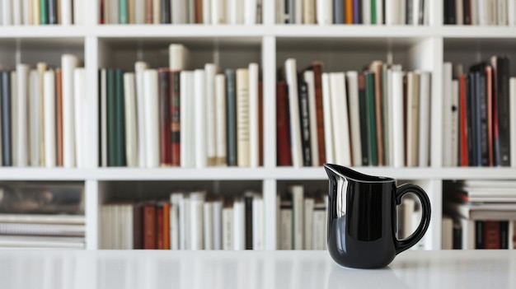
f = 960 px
Seen from the camera, the red book spine at <319, 111> lies at a depth of 2.14 metres.
Judging by eye, the dark book spine at <503, 109> is 2.14 metres from the camera.
Looking through the camera, the book spine at <242, 118> is about 2.13 metres away.
Judging by eye, the spot at <129, 123> is 2.14 metres from the camera.
